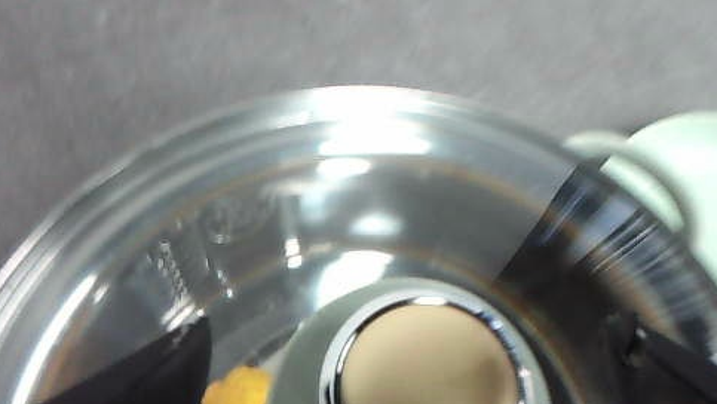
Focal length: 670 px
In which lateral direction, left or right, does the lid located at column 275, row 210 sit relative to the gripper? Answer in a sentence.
For alignment with the lid located at column 275, row 210, the direction of travel is left.
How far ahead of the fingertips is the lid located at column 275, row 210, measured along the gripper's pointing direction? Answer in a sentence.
The along-axis distance from the fingertips to the lid located at column 275, row 210 works out to 12.3 centimetres.
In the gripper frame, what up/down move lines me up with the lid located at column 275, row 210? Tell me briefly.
Move the gripper 2.2 centimetres down.
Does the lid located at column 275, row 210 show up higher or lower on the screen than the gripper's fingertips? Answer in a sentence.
The lid located at column 275, row 210 is higher in the photo.
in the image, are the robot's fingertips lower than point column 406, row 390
No.
